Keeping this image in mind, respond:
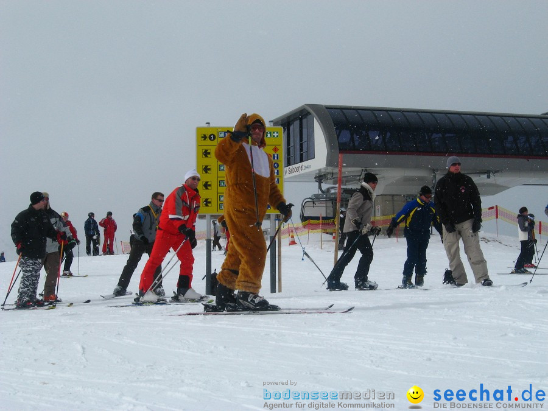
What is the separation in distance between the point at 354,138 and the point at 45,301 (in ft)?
82.3

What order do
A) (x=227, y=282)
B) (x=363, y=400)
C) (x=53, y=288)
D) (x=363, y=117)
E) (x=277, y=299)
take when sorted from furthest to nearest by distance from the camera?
(x=363, y=117) → (x=53, y=288) → (x=277, y=299) → (x=227, y=282) → (x=363, y=400)

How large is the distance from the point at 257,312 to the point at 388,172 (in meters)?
28.3

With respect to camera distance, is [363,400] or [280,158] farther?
[280,158]

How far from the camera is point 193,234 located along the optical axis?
6574 mm

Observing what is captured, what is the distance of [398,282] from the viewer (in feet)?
35.3

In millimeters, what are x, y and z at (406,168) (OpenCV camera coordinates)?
(7425, -2082, 31484)

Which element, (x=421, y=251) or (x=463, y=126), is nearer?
(x=421, y=251)

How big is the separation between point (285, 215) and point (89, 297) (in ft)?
14.5

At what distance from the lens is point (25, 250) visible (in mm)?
6906

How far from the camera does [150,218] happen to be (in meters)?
8.05

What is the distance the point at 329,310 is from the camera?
4.92m

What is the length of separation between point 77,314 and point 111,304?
4.61 ft

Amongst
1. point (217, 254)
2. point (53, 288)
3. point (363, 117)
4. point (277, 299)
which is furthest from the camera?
point (363, 117)

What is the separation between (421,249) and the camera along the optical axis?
8.61m

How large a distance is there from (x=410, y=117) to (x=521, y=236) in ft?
69.6

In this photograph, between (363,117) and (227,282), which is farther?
(363,117)

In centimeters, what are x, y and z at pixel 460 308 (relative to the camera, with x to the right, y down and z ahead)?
(159, 88, 479)

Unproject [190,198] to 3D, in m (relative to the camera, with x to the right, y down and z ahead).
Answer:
(-1.04, -0.09, 6.99)

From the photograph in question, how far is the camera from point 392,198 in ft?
110

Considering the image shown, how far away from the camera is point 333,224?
1046 inches

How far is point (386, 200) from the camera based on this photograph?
33.3 metres

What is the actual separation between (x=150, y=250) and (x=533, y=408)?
6839 millimetres
